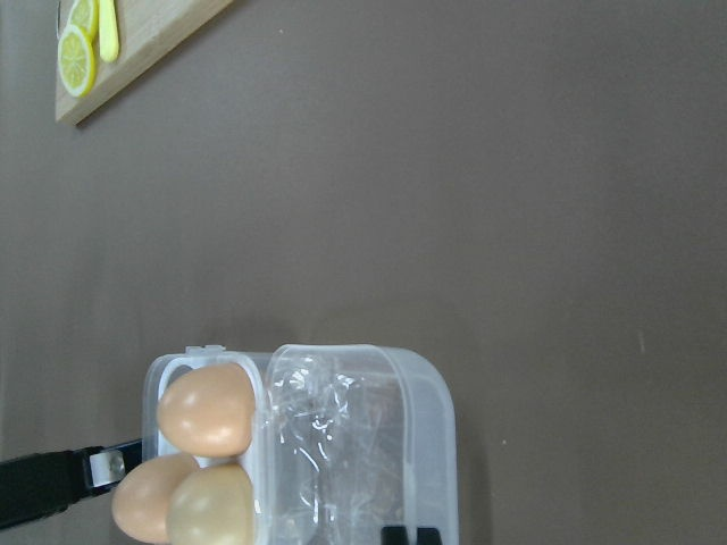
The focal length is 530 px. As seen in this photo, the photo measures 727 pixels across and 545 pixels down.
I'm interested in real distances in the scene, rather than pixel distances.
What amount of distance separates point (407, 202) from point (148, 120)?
0.266 m

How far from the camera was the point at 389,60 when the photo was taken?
9.90 inches

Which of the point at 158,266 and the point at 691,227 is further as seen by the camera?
the point at 158,266

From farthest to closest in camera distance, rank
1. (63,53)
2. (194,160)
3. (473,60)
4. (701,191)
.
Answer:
(63,53)
(194,160)
(473,60)
(701,191)

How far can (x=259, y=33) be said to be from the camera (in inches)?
12.65

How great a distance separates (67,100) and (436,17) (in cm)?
38.7

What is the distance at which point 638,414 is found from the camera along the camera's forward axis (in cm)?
16.9

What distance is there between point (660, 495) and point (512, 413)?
52 millimetres

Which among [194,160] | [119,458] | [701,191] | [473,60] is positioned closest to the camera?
[701,191]

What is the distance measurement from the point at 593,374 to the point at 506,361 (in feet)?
0.104

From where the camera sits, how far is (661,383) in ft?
0.544

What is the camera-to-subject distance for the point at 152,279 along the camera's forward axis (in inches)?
15.04

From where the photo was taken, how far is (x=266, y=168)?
0.306m

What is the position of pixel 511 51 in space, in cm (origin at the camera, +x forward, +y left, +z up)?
(21.0, -5.9, 8.8)

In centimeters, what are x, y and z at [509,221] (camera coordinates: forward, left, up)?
(20.4, -5.6, 1.9)

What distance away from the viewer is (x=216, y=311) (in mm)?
327

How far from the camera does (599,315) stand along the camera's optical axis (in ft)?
0.590

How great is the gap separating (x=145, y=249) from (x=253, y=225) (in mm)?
128

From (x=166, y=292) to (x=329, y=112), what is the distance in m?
0.181

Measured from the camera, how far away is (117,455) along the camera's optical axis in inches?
11.14

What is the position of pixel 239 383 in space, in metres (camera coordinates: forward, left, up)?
(0.240, 0.058, -0.051)

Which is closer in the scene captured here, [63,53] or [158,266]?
[158,266]

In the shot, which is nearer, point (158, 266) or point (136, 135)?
point (158, 266)
